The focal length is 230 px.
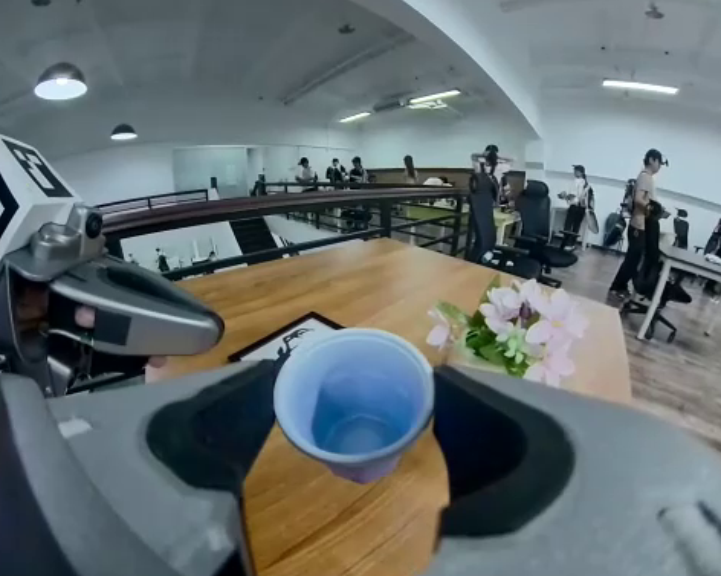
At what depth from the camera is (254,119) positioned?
4.533 metres

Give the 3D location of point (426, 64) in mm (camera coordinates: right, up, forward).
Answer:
(1278, 3963, 2932)

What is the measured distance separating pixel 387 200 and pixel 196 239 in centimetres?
422.5

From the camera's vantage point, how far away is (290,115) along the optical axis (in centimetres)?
507.4

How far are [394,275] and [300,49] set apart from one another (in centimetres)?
448.7

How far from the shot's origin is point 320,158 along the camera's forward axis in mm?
5655

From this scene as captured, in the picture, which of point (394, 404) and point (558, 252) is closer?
point (394, 404)

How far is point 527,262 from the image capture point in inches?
68.64

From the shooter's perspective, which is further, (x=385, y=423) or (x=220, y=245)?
(x=220, y=245)

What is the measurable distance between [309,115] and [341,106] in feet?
3.189

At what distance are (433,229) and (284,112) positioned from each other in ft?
17.632

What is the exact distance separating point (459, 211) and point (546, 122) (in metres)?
3.871

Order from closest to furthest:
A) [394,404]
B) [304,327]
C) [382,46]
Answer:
[394,404]
[304,327]
[382,46]

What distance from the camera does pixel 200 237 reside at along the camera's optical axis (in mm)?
3833

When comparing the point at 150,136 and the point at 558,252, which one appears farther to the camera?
the point at 150,136

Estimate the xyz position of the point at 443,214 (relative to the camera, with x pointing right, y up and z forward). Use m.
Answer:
(0.903, 0.768, 2.315)

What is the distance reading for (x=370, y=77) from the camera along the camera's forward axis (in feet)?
11.884

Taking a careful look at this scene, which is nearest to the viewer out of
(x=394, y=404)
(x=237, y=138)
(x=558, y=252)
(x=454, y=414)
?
(x=454, y=414)

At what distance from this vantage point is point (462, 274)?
751mm

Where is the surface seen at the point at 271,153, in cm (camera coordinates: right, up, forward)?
(-236.0, 348.6, 513.5)

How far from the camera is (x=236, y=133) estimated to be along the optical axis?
4400 mm

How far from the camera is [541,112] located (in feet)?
10.181

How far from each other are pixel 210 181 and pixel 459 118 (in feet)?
20.526
